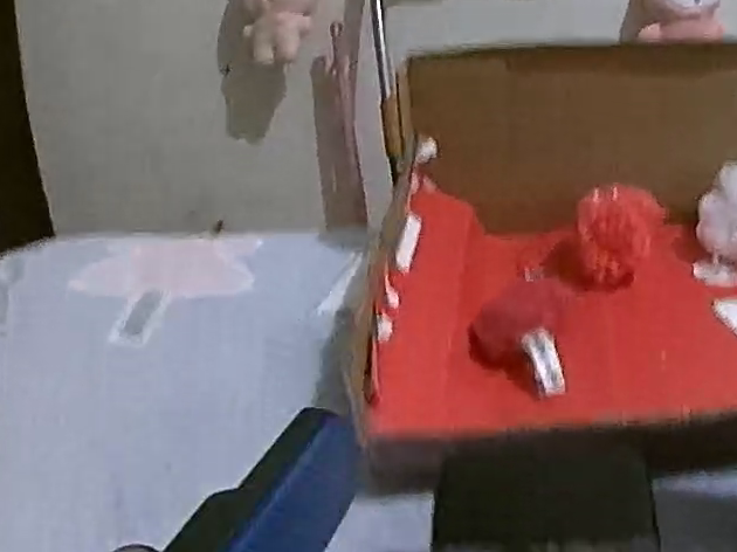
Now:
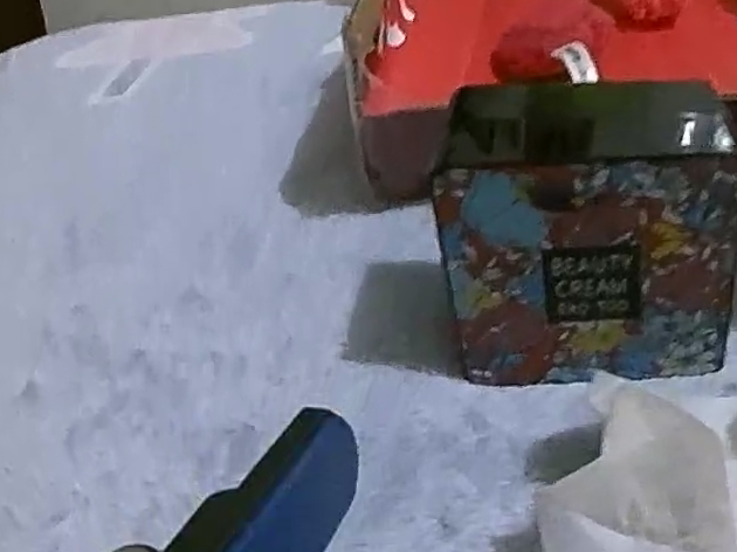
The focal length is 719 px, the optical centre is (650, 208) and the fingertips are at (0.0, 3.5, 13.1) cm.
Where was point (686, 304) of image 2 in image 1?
out of view
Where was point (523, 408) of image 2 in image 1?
out of view
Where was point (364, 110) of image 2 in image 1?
[366, 428]
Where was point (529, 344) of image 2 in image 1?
out of view
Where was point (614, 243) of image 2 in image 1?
out of view
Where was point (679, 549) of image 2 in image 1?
out of view
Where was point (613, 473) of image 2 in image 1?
out of view
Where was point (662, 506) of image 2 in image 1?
out of view
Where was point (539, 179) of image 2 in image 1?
[509, 551]
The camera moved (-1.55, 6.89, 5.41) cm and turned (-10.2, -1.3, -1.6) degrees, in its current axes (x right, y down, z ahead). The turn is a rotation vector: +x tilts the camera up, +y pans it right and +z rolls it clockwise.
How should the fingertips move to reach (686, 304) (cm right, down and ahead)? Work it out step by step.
In image 1: out of view, so can't triangulate
Depth by eye ≈ 17.1 cm
Right of the camera = (x − centre x) × depth ÷ focal length = (686 − 650) × 17.1 ÷ 719 = 0.9 cm
Down from the camera = (y − centre y) × depth ÷ focal length = (304 − 208) × 17.1 ÷ 719 = 2.3 cm
From the fingertips = (right, down, depth) − fingertips = (0.9, 2.3, 17.1) − (0.0, 3.5, 13.1) = (0.9, -1.2, 4.0) cm
If I closed now, would that point be between the fingertips? no
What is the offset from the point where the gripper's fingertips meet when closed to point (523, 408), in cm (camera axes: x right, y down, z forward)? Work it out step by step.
In image 1: out of view, so can't triangulate
Depth by eye ≈ 17.0 cm
Right of the camera ≈ -3.1 cm
Down from the camera ≈ 4.9 cm
From the fingertips = (right, down, depth) − fingertips = (-3.1, 4.9, 17.0) − (0.0, 3.5, 13.1) = (-3.1, 1.4, 3.9) cm
If I closed now, would that point be between the fingertips? no
